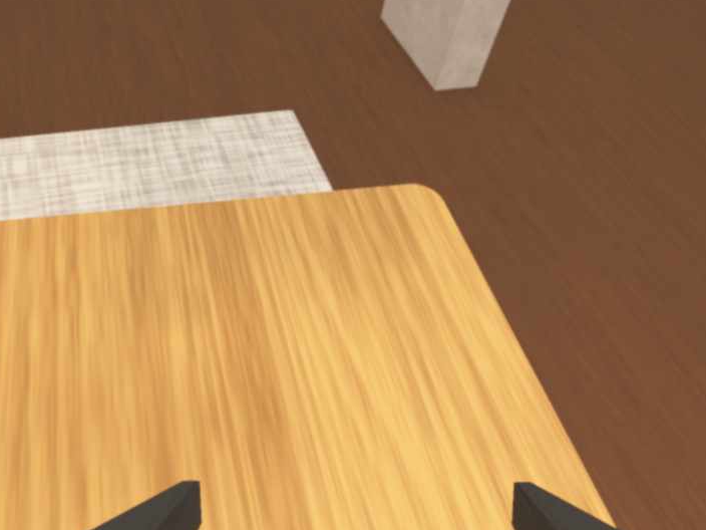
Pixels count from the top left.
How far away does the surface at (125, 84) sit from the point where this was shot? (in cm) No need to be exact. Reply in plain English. 157 cm.
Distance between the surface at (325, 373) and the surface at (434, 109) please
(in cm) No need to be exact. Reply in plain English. About 161 cm.
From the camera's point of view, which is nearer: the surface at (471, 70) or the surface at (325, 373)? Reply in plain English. The surface at (325, 373) is nearer the lens.
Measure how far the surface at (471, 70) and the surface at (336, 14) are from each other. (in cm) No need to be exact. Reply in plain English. Just about 55 cm.
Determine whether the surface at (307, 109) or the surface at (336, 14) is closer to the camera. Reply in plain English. Closer: the surface at (307, 109)
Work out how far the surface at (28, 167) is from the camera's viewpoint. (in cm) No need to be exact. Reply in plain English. Somewhere near 31 cm.
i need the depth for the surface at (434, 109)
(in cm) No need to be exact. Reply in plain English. 175 cm from the camera.
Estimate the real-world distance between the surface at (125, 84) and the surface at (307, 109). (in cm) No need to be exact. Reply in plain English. I'd say 51 cm.
